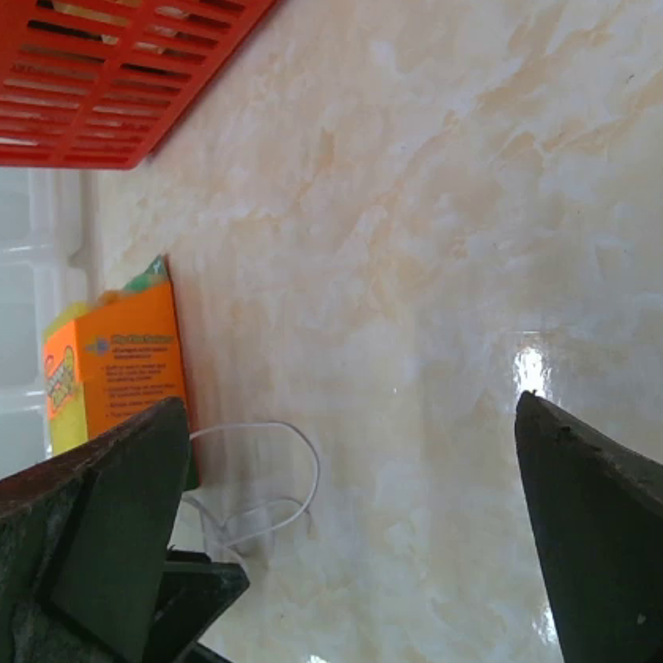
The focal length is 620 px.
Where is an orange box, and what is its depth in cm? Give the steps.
Pixel: (111, 362)
Endpoints: (47, 394), (178, 338)
Size in the image = sqrt((178 - 47)**2 + (394 - 338)**2) = 142 px
Actual size ~ 9.0 cm
Depth = focal length * actual size / size in the image = 620 * 9.0 / 142 = 39.3 cm
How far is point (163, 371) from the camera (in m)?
0.39
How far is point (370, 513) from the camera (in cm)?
27.7
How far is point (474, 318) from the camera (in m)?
0.23
